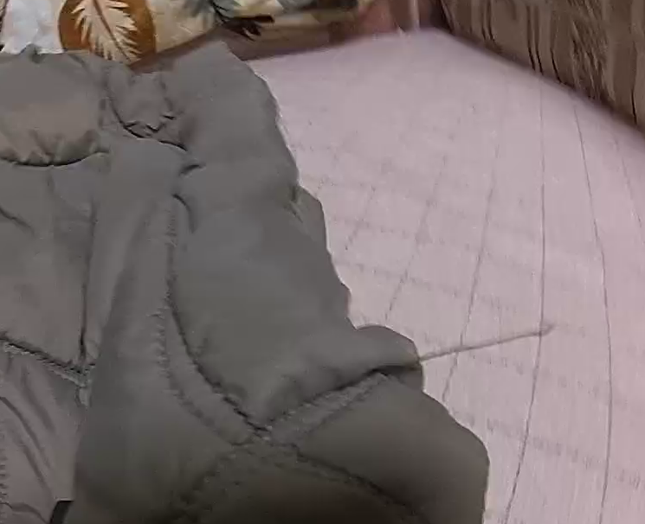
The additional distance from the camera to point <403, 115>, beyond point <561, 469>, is 9.5 inches.
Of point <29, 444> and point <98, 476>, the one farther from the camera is point <29, 444>.
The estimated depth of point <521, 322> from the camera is 9.0 inches.
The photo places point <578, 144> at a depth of 15.1 inches.
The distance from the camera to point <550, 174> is 13.4 inches.
